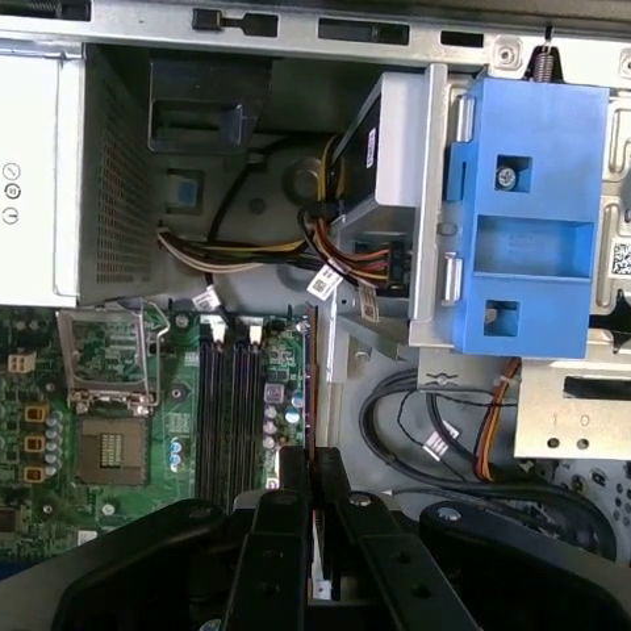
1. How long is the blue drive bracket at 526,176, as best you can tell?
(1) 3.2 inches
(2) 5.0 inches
(1) 3.2 inches
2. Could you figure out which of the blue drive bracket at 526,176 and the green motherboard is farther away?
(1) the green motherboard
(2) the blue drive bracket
(1) the green motherboard
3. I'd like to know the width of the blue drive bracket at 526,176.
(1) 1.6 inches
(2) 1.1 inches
(1) 1.6 inches
